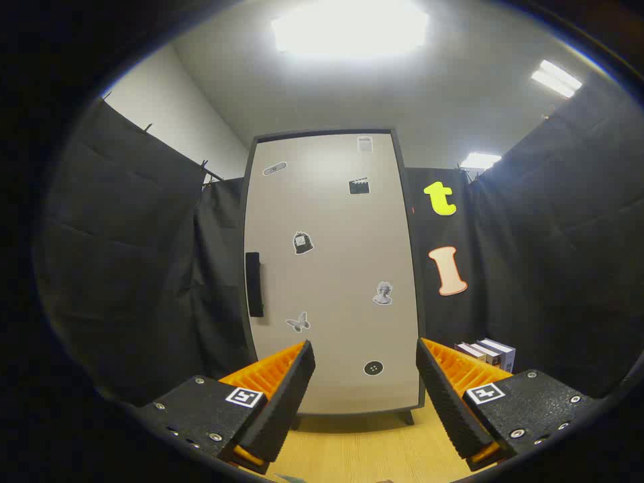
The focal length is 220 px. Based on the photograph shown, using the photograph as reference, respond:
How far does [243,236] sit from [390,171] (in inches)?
14.41

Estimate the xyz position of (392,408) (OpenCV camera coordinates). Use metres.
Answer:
(0.132, 0.438, 0.342)

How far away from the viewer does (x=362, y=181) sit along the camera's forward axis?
1.511ft

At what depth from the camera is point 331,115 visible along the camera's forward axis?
2.441 meters

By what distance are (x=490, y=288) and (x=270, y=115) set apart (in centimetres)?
313.4

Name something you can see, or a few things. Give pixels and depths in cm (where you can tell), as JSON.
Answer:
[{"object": "black cloth wall", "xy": [577, 255]}, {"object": "butterfly", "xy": [298, 323], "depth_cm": 41.2}, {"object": "cabinet door", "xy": [333, 269], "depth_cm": 42.8}, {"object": "wooden floor", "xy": [368, 445]}, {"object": "dark vertical handle", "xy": [254, 284], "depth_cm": 42.8}]

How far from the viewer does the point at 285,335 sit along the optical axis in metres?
0.409

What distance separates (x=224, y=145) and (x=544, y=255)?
3346 mm

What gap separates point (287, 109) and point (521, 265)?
117.76 inches

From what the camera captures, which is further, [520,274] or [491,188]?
[491,188]

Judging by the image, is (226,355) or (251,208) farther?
(226,355)

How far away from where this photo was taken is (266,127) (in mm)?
2689

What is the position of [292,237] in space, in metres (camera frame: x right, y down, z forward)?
(-0.061, -0.009, 0.452)

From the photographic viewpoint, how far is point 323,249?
43.9 cm

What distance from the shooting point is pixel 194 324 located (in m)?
1.060

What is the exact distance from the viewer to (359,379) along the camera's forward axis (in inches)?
14.56

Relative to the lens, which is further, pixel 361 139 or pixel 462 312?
pixel 462 312

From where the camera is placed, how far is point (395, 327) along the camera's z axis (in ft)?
1.264
